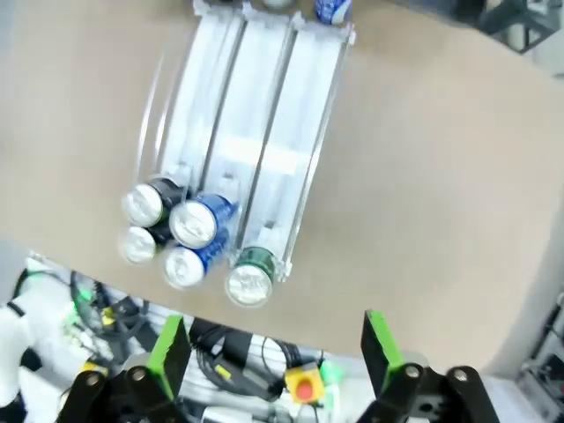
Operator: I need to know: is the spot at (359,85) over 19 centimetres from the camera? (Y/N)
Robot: Y.
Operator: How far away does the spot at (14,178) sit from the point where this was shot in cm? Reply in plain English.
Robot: Maybe 49.2 centimetres.
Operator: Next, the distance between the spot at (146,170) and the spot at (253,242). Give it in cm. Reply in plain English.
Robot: About 20.3 centimetres apart.
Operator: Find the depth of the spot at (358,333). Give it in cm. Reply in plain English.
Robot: Around 50.8 centimetres.
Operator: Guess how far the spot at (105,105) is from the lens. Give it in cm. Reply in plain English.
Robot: I'd estimate 45.3 centimetres.
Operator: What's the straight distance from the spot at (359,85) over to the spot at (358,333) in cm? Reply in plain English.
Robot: It comes to 39.2 centimetres.
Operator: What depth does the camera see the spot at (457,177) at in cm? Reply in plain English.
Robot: Roughly 44.5 centimetres.
